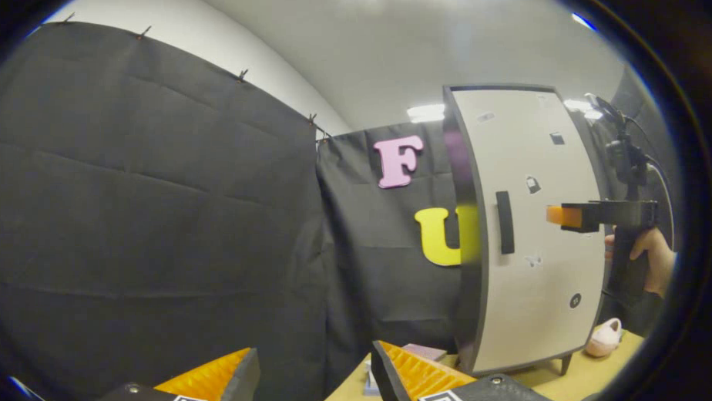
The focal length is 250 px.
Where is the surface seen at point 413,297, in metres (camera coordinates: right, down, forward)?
(0.292, 0.510, 1.073)

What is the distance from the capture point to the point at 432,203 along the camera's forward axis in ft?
4.218

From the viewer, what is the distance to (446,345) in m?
0.918

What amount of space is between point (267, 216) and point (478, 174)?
0.839 meters

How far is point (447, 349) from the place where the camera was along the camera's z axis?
907mm

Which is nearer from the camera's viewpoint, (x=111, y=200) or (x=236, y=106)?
(x=111, y=200)

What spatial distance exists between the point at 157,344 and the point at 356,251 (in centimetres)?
101.5

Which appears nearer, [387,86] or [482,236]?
[482,236]

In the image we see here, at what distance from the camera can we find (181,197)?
63.2 centimetres

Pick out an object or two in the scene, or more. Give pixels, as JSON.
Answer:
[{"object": "pink slipper", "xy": [604, 338]}, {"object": "cabinet", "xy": [528, 230]}]

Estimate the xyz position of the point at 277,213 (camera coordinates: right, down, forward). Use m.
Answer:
(-0.357, 0.065, 1.086)

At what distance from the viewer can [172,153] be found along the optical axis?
62.2cm

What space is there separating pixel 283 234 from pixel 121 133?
843 mm

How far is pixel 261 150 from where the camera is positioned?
1.073m

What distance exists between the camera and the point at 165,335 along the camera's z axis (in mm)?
437

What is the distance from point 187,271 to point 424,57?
9.431ft

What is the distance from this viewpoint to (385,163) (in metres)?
1.475

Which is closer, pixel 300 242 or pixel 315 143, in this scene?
pixel 300 242
